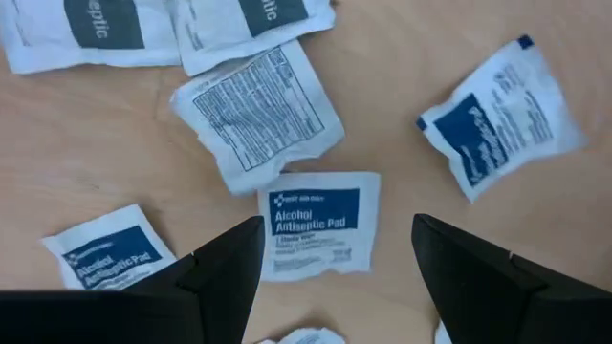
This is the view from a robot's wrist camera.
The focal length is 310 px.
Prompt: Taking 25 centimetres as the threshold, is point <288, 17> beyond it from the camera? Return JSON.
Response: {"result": false}

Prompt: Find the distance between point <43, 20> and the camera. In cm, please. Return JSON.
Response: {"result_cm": 9.8}

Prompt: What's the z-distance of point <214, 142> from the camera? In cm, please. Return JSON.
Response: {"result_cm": 11.2}

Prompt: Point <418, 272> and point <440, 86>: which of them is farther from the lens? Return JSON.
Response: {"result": "point <418, 272>"}

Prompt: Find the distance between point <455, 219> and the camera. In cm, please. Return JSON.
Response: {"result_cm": 13.4}

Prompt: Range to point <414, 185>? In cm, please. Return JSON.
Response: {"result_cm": 12.8}

